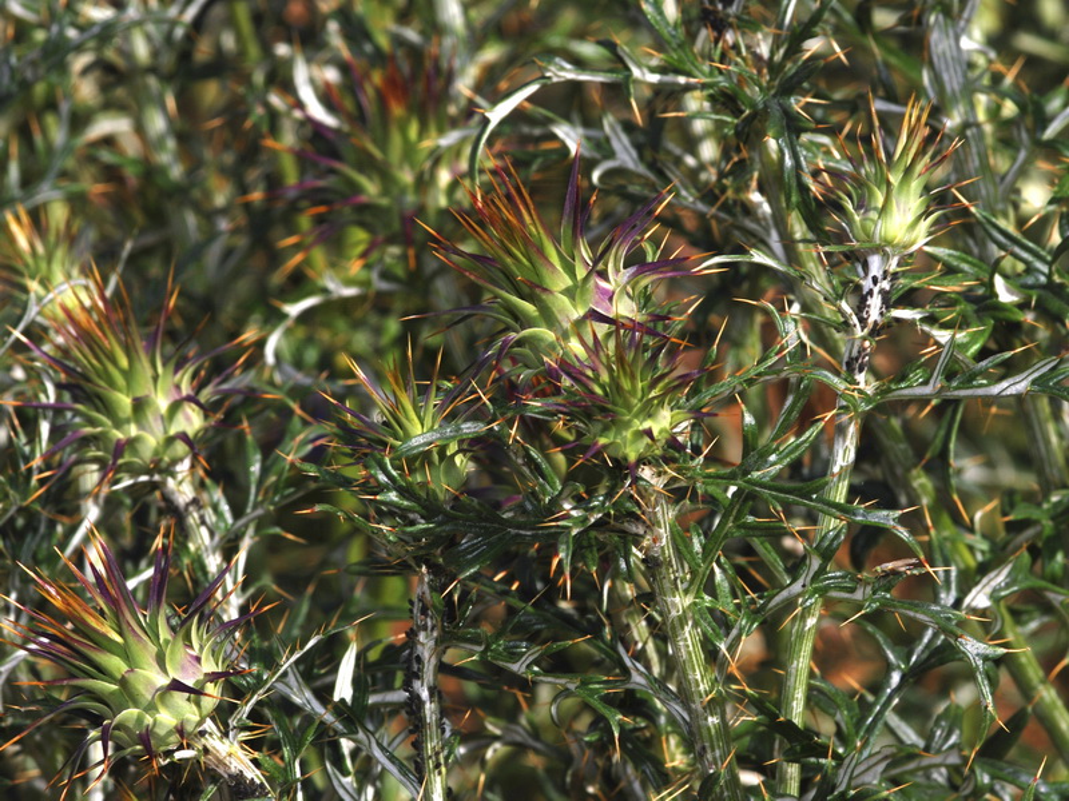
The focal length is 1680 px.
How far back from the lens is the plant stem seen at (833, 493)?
17.0 in
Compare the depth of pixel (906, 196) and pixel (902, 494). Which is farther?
Pixel (902, 494)
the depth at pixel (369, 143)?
21.9 in
